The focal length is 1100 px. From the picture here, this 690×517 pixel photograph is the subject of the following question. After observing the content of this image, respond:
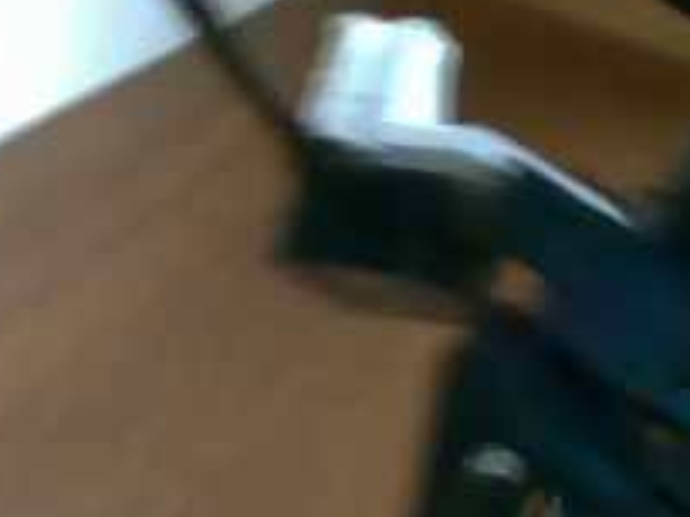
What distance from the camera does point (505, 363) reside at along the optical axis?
0.630ft

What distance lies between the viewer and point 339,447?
20.84 inches

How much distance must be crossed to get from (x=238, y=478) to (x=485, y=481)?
12.93 inches

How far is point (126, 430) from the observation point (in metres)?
0.523

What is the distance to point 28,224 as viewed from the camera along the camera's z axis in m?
0.635

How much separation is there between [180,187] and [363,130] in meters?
0.466

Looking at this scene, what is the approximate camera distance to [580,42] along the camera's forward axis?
95.4cm

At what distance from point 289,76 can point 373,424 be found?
1.148 ft

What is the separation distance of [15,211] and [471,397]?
0.488 metres

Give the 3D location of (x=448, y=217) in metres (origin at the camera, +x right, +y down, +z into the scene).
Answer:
(0.021, -0.008, 0.217)

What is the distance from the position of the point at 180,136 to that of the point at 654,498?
1.919 ft

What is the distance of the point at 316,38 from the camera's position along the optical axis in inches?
34.29

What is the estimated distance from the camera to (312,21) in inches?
35.31

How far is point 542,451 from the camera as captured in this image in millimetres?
185

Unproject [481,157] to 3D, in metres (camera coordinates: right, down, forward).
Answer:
(0.027, -0.020, 0.217)

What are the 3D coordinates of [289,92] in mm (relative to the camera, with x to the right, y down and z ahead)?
(-35, -116, 799)

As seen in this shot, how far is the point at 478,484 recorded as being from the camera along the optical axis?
19.3 centimetres

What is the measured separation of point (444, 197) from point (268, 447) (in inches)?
12.91
